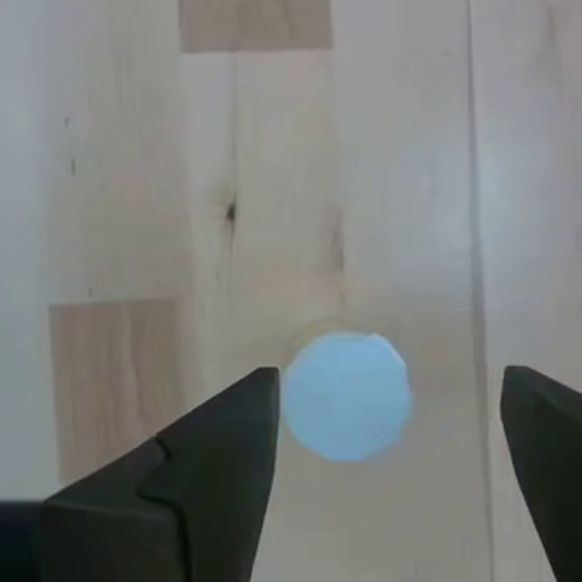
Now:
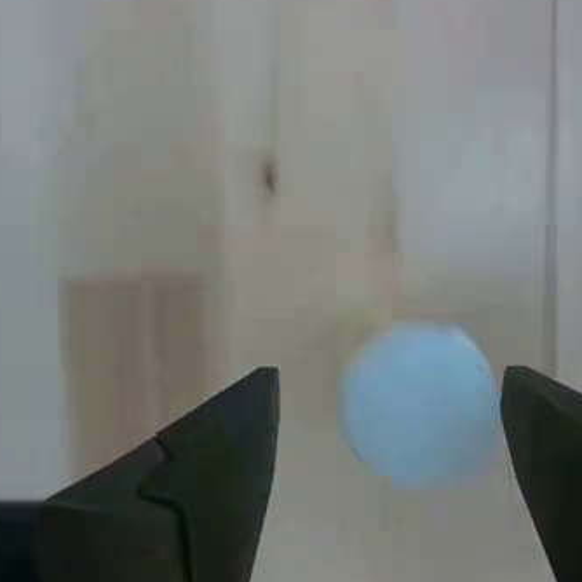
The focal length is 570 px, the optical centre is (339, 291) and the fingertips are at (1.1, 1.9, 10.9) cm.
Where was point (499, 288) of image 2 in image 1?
[432, 303]
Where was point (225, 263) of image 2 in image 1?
[193, 287]
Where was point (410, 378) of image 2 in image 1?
[341, 372]
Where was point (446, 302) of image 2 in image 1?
[388, 317]
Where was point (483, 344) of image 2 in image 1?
[404, 348]
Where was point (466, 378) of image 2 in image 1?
[389, 377]
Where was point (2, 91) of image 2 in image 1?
out of view
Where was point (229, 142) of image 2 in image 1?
[195, 183]
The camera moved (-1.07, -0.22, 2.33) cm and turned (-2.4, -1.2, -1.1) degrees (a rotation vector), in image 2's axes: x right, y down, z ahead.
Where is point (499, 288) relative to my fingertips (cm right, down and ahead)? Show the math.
Match in image 1: (432, 303)
Lens distortion: small
Corrected for the turn = (432, 303) rotated by (2.4, 1.2, 1.1) degrees = (444, 281)
Disparity in x = 444 - 499 = -55 px
Pixels from centre = 444 - 339 = 105 px
Depth = (focal length × move right - pixels from centre × move ahead) / disparity = (570 × (-1.07) - 105 × 2.33) / (-55) = (-609.9 - 244.65) / (-55) = -854.55 / (-55) = 15.5 cm
Right of the camera = (x - centre x) × depth / focal length = (499 - 339) × 15.5 / 570 = 4.4 cm
Down from the camera = (y - centre y) × depth / focal length = (288 - 291) × 15.5 / 570 = -0.1 cm
Offset = (right, down, depth) - fingertips = (4.4, -0.1, 15.5) - (1.1, 1.9, 10.9) = (3.3, -2.0, 4.6) cm
If I closed now, would that point be between the fingertips? no
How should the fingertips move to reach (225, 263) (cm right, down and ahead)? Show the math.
Match in image 1: (193, 287)
Lens distortion: small
Corrected for the turn = (193, 287) rotated by (2.4, 1.2, 1.1) degrees = (206, 261)
Disparity in x = 206 - 225 = -19 px
Pixels from centre = 206 - 339 = -133 px
Depth = (focal length × move right - pixels from centre × move ahead) / disparity = (570 × (-1.07) - (-133) × 2.33) / (-19) = (-609.9 - (-309.89)) / (-19) = -300.01 / (-19) = 15.8 cm
Right of the camera = (x - centre x) × depth / focal length = (225 - 339) × 15.8 / 570 = -3.2 cm
Down from the camera = (y - centre y) × depth / focal length = (263 - 291) × 15.8 / 570 = -0.8 cm
Offset = (right, down, depth) - fingertips = (-3.2, -0.8, 15.8) - (1.1, 1.9, 10.9) = (-4.3, -2.7, 4.9) cm
If I closed now, would that point be between the fingertips? no
